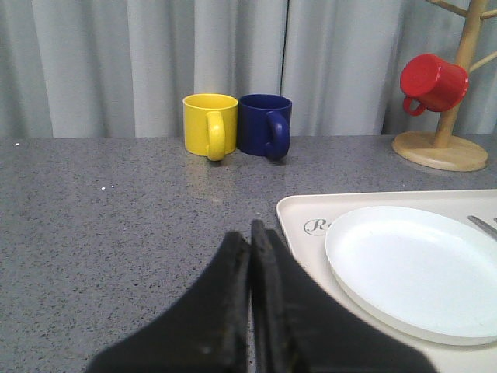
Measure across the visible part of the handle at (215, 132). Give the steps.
Actual size ≈ 7.4 cm
Edges: (215, 111), (215, 160)
Apparent size = 160 − 111 = 49 px
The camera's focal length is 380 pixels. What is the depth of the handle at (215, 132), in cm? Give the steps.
Depth = focal length × actual size ÷ apparent size = 380 × 7.4 ÷ 49 = 57.4 cm
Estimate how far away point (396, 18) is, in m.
0.630
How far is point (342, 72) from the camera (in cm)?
67.9
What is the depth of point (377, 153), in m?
0.660
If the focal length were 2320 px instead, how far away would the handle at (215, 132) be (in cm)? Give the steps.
Depth = focal length × actual size ÷ apparent size = 2320 × 7.4 ÷ 49 = 350.4 cm
